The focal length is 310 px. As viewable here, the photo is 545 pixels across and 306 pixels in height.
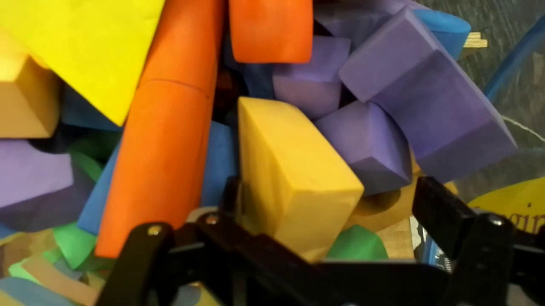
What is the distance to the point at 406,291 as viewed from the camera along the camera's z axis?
0.083 m

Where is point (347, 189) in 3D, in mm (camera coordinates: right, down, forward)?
(30, 14, 125)

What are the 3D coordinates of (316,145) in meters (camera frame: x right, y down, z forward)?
(0.020, -0.003, 0.144)

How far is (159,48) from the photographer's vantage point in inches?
5.47

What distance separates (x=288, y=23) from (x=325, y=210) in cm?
8.7

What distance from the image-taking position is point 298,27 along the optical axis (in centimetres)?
14.7

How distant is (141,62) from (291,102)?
0.263ft

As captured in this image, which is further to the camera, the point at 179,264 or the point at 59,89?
the point at 59,89

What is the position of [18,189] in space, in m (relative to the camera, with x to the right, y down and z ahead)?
(-0.116, 0.017, 0.143)

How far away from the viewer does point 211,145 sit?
0.549 ft

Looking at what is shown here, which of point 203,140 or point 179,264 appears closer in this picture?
point 179,264

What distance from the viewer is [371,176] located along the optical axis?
165mm

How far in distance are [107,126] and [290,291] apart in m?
0.134

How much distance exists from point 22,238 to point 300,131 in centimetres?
26.2

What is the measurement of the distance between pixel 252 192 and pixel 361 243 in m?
0.067

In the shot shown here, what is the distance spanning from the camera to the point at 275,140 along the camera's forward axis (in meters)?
0.140

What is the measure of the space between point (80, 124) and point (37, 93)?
0.025 meters

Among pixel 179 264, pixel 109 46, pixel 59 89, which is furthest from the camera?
pixel 59 89

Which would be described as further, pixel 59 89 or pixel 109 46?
pixel 59 89

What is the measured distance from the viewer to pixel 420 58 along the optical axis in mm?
139

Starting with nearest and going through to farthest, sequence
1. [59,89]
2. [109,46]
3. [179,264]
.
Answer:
[179,264] → [109,46] → [59,89]

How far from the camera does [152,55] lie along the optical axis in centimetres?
13.9

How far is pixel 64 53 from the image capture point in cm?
12.5
